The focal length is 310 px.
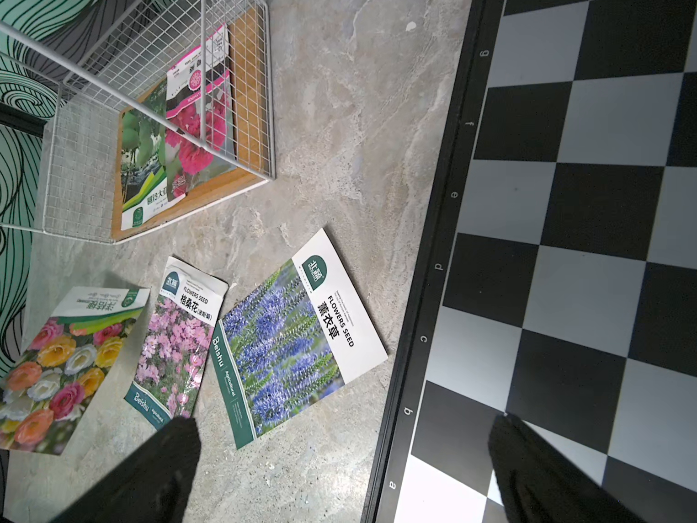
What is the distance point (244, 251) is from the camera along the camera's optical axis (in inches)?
12.17

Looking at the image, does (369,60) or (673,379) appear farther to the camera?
(369,60)

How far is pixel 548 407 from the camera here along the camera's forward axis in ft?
0.493

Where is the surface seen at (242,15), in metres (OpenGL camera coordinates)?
(-0.119, 0.256, -0.335)

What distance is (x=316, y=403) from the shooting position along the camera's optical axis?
0.250m

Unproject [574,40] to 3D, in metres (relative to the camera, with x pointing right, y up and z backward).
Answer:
(0.118, 0.108, -0.164)

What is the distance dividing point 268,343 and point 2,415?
290 millimetres

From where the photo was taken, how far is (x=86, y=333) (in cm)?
35.8

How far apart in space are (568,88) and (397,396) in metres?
0.180

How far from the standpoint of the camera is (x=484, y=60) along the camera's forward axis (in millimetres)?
184

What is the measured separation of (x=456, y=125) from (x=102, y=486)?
0.208m

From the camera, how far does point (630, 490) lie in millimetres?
135

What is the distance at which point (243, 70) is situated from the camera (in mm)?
321

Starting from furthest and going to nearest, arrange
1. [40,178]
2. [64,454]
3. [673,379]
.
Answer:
[40,178] → [64,454] → [673,379]

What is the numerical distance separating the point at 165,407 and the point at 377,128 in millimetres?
350

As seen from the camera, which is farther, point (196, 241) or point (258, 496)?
point (196, 241)

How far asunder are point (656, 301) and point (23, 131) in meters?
1.043

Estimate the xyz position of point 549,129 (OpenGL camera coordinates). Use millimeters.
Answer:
(105, 65, -164)

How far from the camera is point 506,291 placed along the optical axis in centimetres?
16.5

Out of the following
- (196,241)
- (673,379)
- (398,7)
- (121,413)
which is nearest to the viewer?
(673,379)

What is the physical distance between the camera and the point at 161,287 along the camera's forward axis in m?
0.370

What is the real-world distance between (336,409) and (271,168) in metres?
0.215

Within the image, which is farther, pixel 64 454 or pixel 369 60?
pixel 64 454
